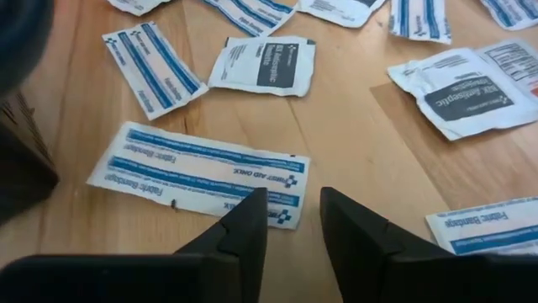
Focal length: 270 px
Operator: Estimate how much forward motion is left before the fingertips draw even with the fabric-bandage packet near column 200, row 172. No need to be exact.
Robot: Approximately 2 centimetres.
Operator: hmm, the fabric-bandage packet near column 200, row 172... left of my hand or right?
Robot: Pretty sure it's left.
